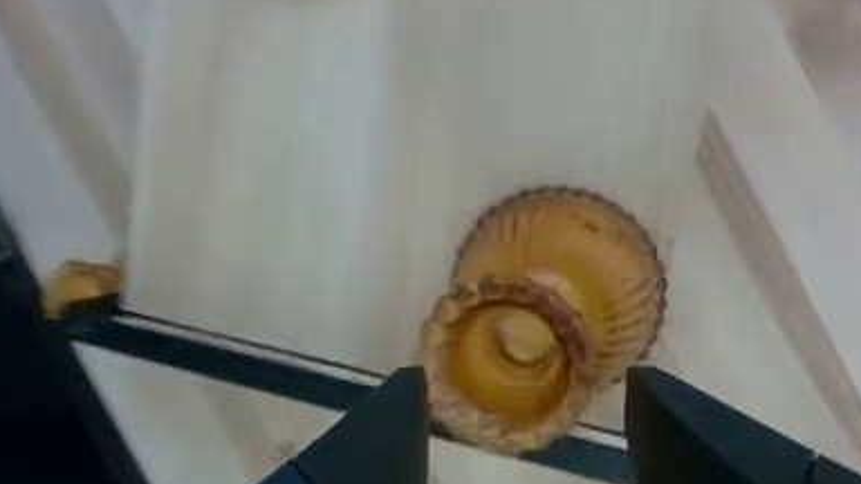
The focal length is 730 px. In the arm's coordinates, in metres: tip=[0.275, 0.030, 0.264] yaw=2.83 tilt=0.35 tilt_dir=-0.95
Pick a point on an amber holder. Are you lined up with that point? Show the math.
Amber holder: pixel (534, 321)
Spot straight below the gripper: (588, 339)
Offset right in the picture ≈ -0.012 m
Offset up in the picture ≈ 0.002 m
Picture right, in the arm's axes = (cos(yaw), sin(yaw)) = (cos(2.83), sin(2.83)) = (-0.952, 0.307)
Picture up, in the arm's axes = (-sin(yaw), cos(yaw)) = (-0.307, -0.952)
Move = offset right · picture right + offset up · picture up = -0.012 · (-0.952, 0.307) + 0.002 · (-0.307, -0.952) = (0.011, -0.006) m
New position = tip + move = (0.275, 0.030) + (0.011, -0.006) = (0.286, 0.024) m
Distance to move = √(0.011² + (-0.006)²) = 0.013 m
Lined up (within 0.02 m)? 0.013 < 0.02, so yes
